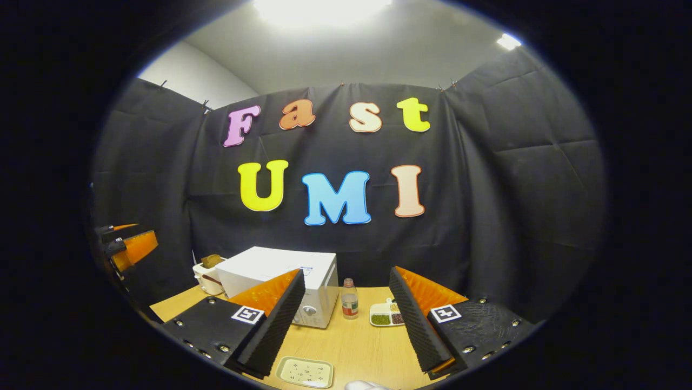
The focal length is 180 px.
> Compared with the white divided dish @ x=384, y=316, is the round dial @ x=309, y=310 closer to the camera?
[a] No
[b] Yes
[b]
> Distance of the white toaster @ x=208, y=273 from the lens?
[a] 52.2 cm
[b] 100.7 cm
[a]
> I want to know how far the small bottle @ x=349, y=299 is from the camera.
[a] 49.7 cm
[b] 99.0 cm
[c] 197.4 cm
[a]
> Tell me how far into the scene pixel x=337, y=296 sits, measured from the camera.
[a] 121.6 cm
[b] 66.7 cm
[b]
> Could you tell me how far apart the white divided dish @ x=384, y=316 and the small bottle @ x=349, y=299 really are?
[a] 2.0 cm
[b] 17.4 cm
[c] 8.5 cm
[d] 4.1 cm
[b]
